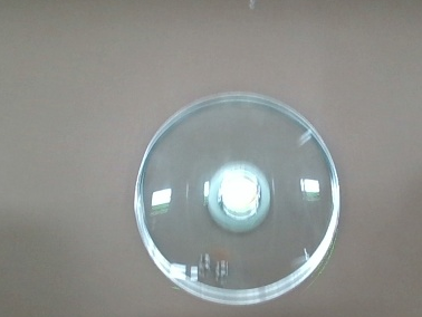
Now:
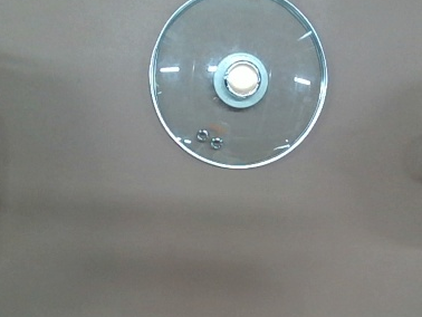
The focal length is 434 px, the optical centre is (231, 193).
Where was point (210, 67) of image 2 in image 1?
[202, 186]
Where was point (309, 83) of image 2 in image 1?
[318, 185]
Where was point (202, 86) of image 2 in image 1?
[197, 209]
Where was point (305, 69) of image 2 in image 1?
[310, 171]
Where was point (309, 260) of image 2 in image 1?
out of view
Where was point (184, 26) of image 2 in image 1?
[168, 147]
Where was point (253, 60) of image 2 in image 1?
[250, 171]
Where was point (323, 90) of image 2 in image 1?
[335, 191]
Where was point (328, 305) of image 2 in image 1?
out of view
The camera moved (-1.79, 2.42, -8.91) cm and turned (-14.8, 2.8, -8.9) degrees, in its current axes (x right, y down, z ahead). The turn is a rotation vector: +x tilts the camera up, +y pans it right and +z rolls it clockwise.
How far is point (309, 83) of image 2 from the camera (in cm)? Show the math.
Match in image 1: (318, 185)
Lens distortion: small
With the camera's turn undone = (318, 185) rotated by (14.8, -2.8, 8.9) degrees = (308, 83)
Parallax in x = 308 - 309 = -1 px, too small to triangulate
Depth by eye ≈ 59.8 cm
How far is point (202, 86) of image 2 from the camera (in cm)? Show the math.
Match in image 1: (197, 209)
Lens distortion: small
With the camera's turn undone = (197, 209) rotated by (14.8, -2.8, 8.9) degrees = (181, 88)
Parallax in x = 181 - 202 = -21 px
Pixels from centre = 181 - 231 = -50 px
Depth = (focal length × move right - pixels from centre × move ahead) / parallax = (434 × (-1.79) - (-50) × (-8.91)) / (-21) = (-776.86 - 445.5) / (-21) = -1222.36 / (-21) = 58.2 cm
